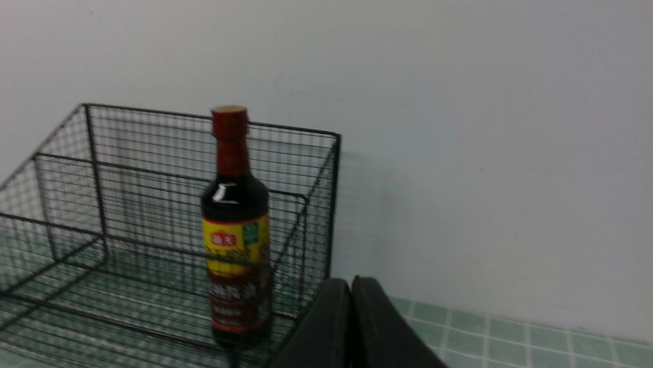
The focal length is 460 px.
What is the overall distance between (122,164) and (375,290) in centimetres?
65.1

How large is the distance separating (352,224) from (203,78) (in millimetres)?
269

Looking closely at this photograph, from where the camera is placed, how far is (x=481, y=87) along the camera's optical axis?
19.88 inches

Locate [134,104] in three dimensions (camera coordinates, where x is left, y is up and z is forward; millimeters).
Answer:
(273, 119, 629)

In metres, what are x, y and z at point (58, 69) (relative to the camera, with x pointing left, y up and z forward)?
(0.381, 0.169, 0.638)

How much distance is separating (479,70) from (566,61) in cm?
8.4

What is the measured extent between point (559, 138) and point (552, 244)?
132 mm

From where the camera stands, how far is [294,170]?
60.7 cm

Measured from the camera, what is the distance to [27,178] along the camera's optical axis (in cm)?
73.6

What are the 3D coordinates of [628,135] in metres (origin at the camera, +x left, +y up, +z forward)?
(-0.306, 0.059, 0.487)

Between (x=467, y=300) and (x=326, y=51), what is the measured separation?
14.59 inches

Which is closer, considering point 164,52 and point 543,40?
point 543,40

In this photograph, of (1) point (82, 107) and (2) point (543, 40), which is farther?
(1) point (82, 107)

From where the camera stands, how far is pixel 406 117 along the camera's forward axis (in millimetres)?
540

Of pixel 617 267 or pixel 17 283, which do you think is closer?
pixel 617 267

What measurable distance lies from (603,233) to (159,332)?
0.536 metres

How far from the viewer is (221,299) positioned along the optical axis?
452 mm

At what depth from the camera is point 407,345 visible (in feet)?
0.270

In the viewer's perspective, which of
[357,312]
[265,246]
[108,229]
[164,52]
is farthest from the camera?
[108,229]

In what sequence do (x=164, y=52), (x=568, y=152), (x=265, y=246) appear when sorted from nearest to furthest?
(x=265, y=246) → (x=568, y=152) → (x=164, y=52)

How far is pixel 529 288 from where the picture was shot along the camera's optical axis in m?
0.591

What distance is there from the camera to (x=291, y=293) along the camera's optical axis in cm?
60.2

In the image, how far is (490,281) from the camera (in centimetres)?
60.2
